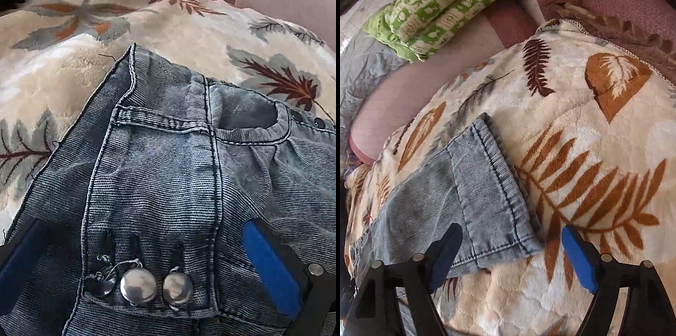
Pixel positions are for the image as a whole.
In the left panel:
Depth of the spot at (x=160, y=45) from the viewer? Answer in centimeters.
That's 21.3 cm.

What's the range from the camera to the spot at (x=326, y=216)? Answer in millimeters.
126 mm or so.

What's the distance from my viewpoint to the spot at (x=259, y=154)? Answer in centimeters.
I'd say 14.0 cm.

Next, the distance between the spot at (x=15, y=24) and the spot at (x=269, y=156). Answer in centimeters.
26.3 cm or so.

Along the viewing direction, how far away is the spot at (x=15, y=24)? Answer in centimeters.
It's about 16.5 cm away.

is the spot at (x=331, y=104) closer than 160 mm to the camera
No

